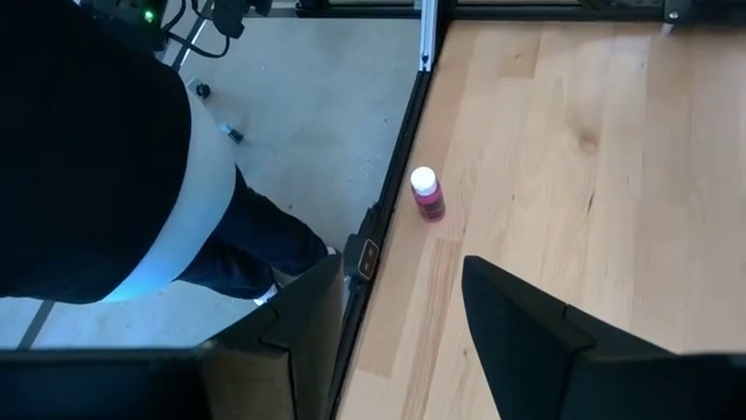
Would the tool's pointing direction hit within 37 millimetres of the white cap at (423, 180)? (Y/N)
N

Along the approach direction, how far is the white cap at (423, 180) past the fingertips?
Close to 304 millimetres.

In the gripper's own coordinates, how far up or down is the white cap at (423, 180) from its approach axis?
Move 63 millimetres down.

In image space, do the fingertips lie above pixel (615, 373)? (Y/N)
Y.

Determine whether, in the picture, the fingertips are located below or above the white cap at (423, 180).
In the picture, the fingertips are below the white cap at (423, 180).

